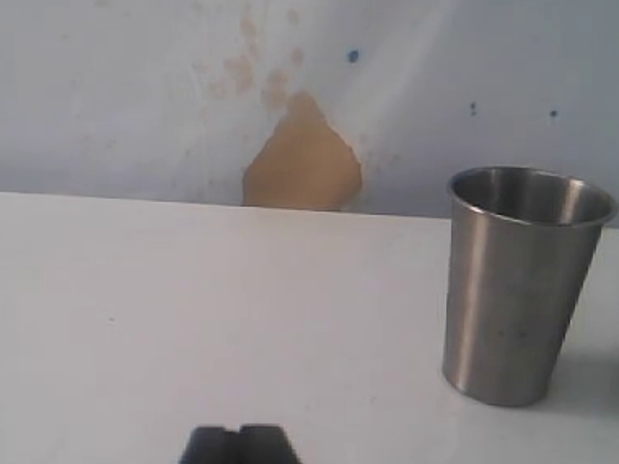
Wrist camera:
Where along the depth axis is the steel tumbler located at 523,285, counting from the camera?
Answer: about 17.8 inches
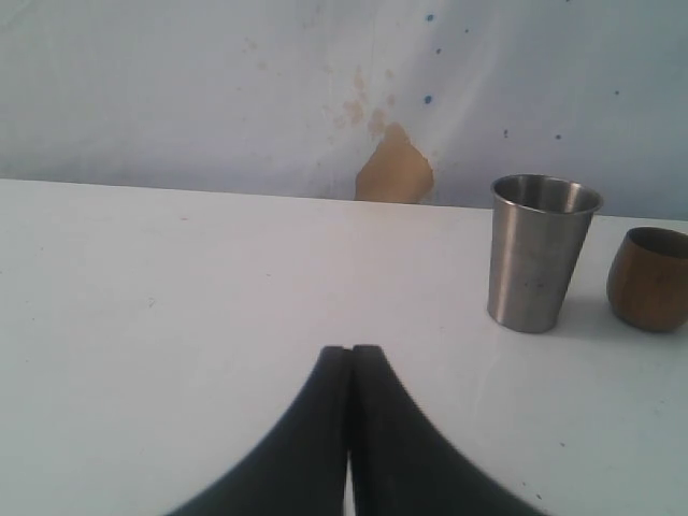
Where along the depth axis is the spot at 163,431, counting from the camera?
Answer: about 14.2 inches
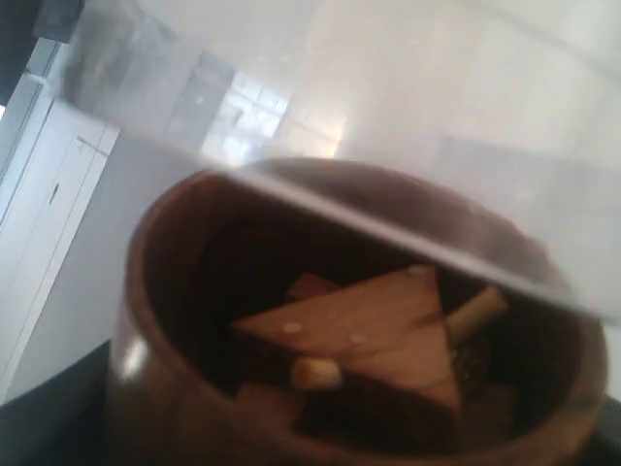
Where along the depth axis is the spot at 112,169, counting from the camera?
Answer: about 63.3 inches
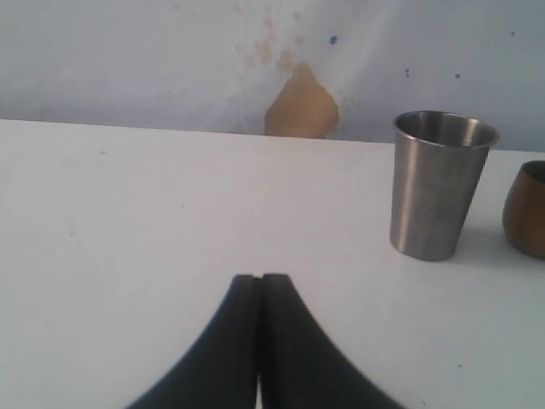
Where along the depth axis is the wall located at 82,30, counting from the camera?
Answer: about 29.4 inches
